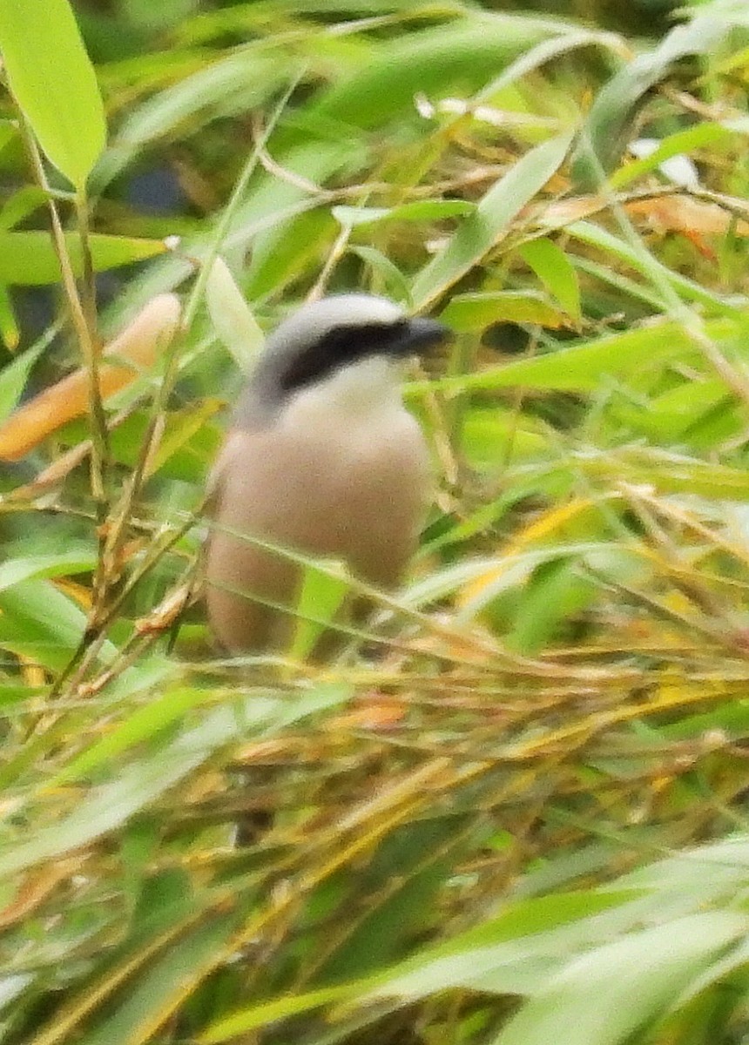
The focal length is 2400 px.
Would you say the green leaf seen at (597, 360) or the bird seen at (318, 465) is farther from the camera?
the bird
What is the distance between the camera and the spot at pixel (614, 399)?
about 50.6 cm
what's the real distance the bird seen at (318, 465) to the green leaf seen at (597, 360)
about 12.9 cm
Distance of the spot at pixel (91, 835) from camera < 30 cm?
no
